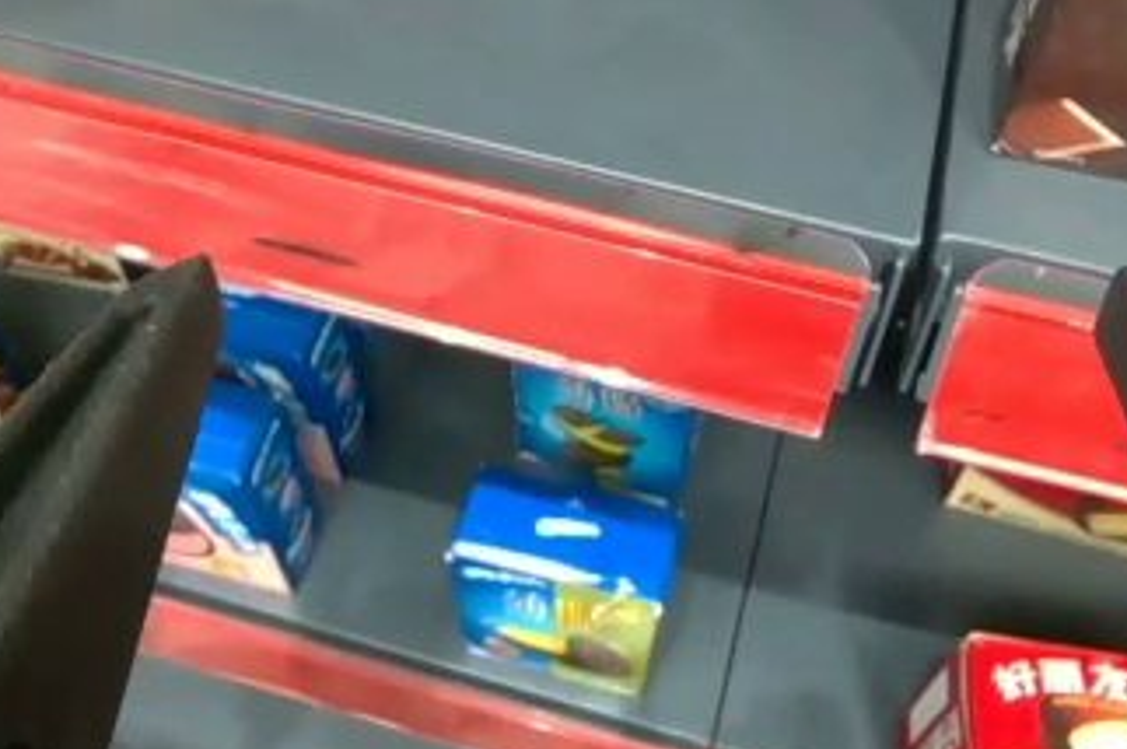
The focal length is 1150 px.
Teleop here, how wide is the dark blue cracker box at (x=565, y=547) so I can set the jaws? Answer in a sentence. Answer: The estimated width of the dark blue cracker box at (x=565, y=547) is 3.7 inches.
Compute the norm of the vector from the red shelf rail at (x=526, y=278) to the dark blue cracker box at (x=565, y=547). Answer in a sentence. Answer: Between the red shelf rail at (x=526, y=278) and the dark blue cracker box at (x=565, y=547), the distance is 9.9 inches.
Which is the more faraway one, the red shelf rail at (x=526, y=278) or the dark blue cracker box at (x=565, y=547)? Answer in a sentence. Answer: Of the red shelf rail at (x=526, y=278) and the dark blue cracker box at (x=565, y=547), the one sitting further away is the dark blue cracker box.
